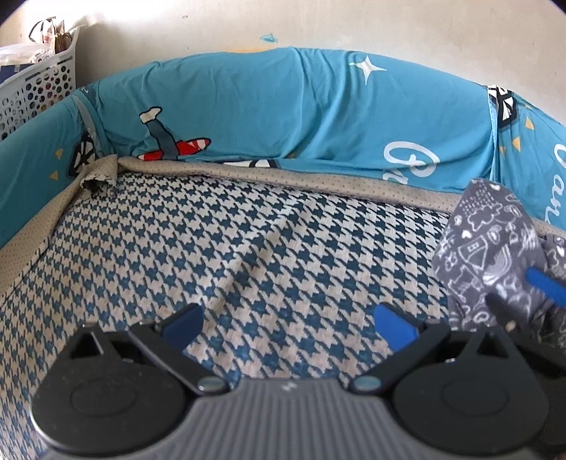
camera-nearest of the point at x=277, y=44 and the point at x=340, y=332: The point at x=340, y=332.
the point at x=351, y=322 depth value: 210 mm.
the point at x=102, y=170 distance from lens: 326 mm.
